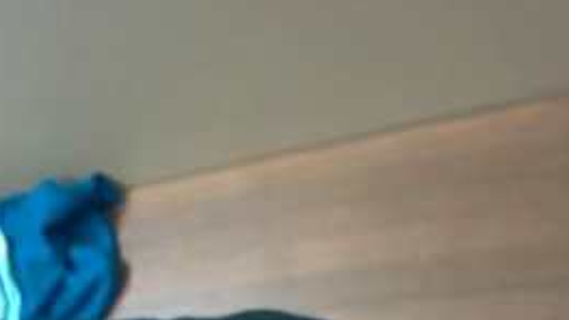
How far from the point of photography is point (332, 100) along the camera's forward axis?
0.80 meters

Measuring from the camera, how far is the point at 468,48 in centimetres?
71.8

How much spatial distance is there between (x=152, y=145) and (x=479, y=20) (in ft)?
1.40

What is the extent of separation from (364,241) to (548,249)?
7.36 inches

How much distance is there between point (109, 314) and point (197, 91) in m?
0.29

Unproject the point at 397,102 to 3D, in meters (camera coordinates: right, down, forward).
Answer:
(0.126, -0.063, 0.792)

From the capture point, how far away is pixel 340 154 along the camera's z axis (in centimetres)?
84.1

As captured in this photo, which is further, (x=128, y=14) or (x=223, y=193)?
(x=223, y=193)

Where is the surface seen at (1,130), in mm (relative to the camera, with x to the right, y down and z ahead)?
(-357, -36, 892)

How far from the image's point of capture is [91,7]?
718mm

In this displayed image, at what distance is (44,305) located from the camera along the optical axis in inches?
33.70

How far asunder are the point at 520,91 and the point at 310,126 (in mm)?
238

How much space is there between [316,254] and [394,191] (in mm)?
109

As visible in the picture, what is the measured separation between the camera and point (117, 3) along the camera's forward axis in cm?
71.0

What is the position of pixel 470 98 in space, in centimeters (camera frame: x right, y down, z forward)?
(20.5, -6.7, 77.5)

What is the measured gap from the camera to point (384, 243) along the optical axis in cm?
72.7

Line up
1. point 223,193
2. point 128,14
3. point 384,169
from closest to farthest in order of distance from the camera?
point 128,14, point 384,169, point 223,193

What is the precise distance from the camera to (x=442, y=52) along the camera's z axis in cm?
72.7

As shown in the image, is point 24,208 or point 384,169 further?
point 24,208

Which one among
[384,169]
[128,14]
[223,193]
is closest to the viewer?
[128,14]

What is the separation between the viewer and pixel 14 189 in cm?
99.6

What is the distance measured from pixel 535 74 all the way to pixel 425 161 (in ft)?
0.48
